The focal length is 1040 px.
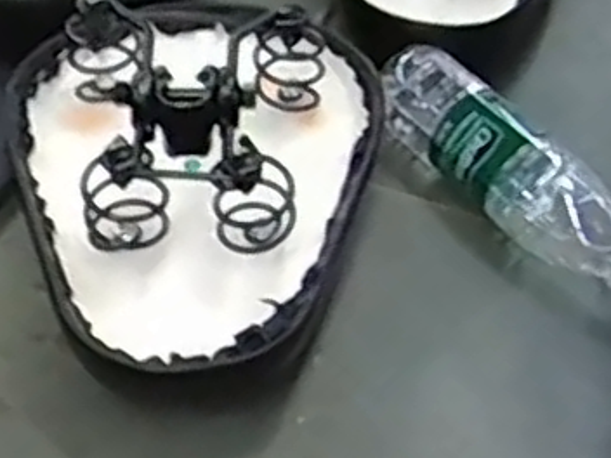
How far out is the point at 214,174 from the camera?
0.54 m

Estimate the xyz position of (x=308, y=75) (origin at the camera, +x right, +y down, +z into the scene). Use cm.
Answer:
(0.2, -9.7, 65.5)

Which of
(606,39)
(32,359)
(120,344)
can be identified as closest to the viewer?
(120,344)

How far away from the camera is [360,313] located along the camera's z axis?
2.033 ft

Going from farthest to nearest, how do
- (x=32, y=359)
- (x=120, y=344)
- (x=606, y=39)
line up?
(x=606, y=39)
(x=32, y=359)
(x=120, y=344)

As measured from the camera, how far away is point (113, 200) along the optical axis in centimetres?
57.2

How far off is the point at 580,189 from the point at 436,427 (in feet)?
0.55

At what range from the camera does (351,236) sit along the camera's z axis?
25.77 inches

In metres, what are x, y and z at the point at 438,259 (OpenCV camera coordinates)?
(0.084, 0.019, 0.652)

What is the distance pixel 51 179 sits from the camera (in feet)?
1.97

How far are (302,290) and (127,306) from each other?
93mm

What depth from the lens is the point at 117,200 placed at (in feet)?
1.87

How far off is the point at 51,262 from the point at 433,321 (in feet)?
0.73

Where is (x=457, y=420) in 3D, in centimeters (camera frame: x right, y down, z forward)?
(8.6, 10.9, 58.8)

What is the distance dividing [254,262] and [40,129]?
0.503ft

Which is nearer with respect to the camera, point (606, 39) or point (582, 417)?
point (582, 417)

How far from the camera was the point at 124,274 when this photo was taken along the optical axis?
0.57 meters

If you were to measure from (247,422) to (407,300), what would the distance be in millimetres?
124

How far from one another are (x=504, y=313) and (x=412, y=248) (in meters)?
0.07

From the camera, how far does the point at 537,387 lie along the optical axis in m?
0.60

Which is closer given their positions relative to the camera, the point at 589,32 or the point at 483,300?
the point at 483,300

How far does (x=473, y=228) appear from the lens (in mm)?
667

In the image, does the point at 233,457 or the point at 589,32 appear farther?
the point at 589,32
